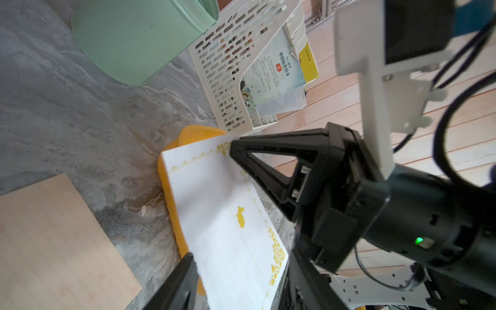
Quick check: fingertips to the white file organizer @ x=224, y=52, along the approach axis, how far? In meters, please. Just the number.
0.402
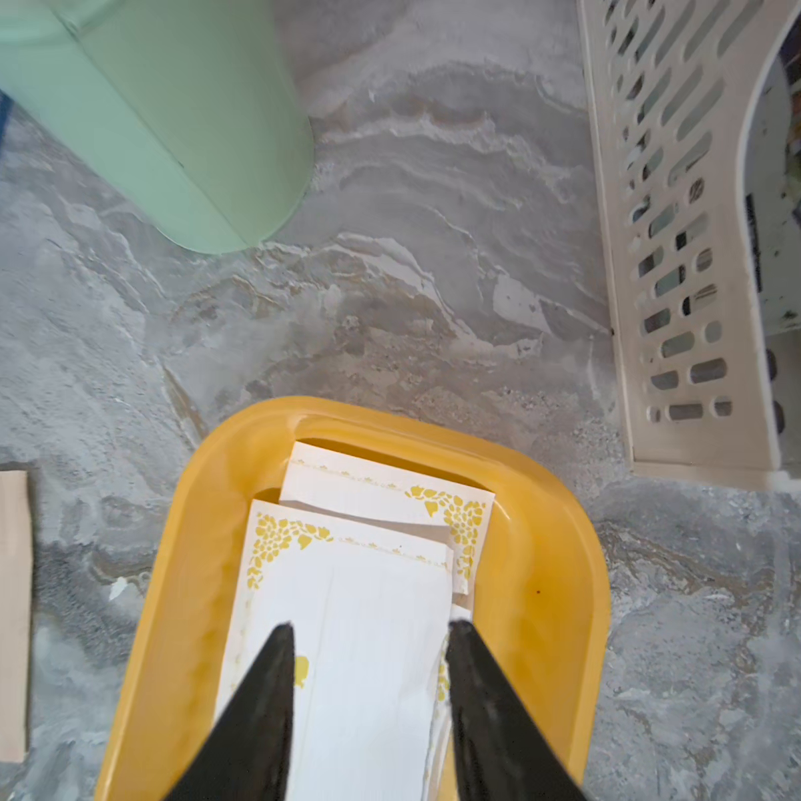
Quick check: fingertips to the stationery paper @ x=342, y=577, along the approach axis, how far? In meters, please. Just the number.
0.095
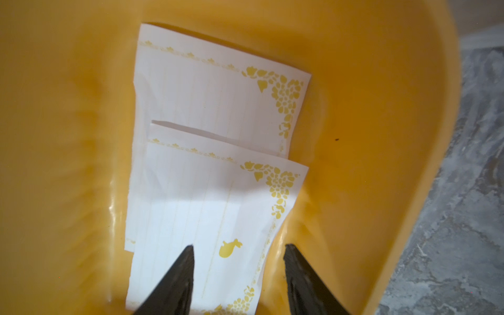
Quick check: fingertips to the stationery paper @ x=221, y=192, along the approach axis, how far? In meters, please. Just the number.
0.034
